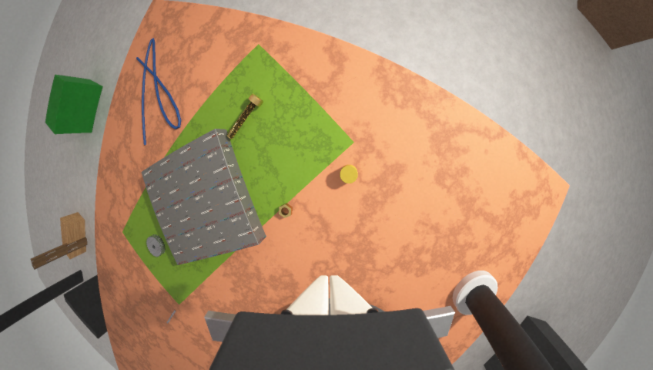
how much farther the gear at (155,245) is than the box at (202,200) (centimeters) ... 5.6
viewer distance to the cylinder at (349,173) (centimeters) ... 33.7
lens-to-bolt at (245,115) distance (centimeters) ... 34.5
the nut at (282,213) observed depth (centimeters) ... 37.5
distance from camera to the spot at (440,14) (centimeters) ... 101.0
